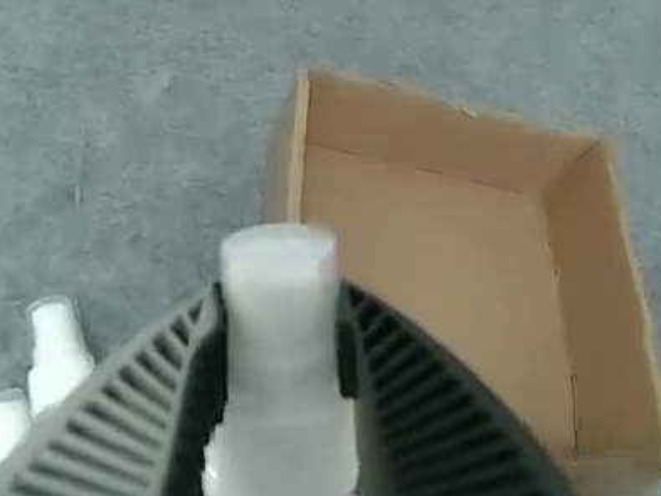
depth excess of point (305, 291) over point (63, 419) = 21mm
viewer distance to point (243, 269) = 119mm
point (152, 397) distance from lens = 102mm
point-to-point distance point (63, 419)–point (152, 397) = 11mm
